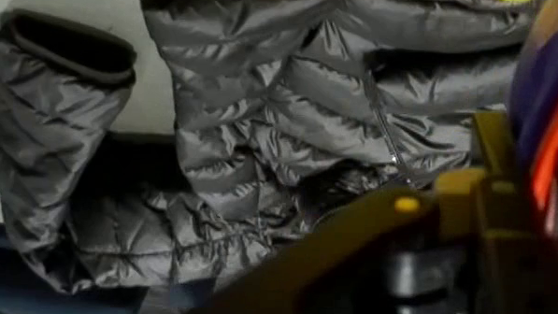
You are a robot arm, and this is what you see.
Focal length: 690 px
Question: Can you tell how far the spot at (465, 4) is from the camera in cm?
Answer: approximately 33.1 centimeters

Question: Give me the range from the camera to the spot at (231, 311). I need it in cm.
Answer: approximately 9.8 centimeters

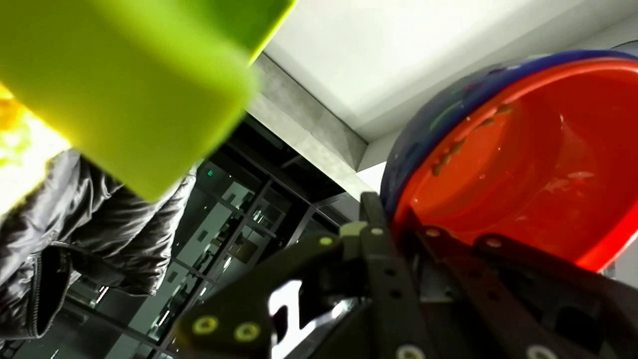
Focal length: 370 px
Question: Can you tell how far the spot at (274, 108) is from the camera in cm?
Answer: approximately 445.7 centimeters

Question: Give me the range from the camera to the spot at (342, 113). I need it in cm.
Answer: approximately 480.7 centimeters

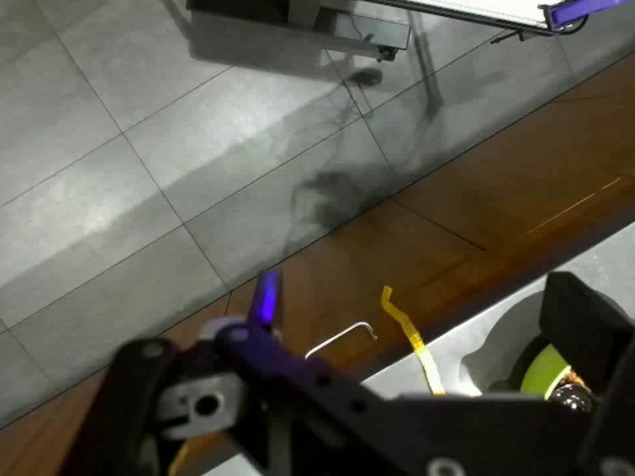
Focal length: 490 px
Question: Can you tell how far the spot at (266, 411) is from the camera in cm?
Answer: approximately 9.8 centimeters

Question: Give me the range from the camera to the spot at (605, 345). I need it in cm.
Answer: approximately 12.6 centimeters

